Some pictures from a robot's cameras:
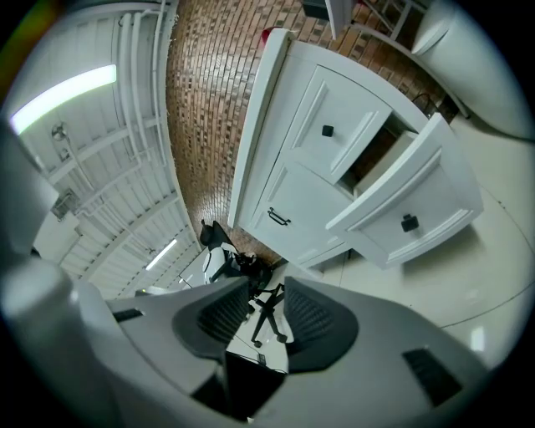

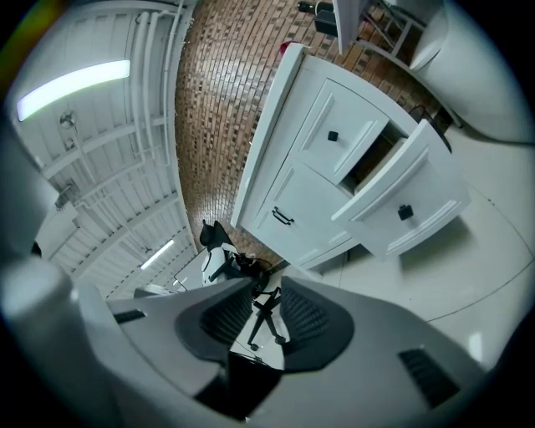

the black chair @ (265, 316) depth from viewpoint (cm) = 84.3
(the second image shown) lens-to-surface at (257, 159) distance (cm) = 50.5
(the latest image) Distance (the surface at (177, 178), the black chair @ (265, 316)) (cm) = 290.4
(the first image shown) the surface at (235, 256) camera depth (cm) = 102.6
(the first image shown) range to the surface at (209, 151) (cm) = 128.2
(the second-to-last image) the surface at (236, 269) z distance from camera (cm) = 88.3
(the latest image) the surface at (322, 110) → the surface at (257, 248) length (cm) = 212.0
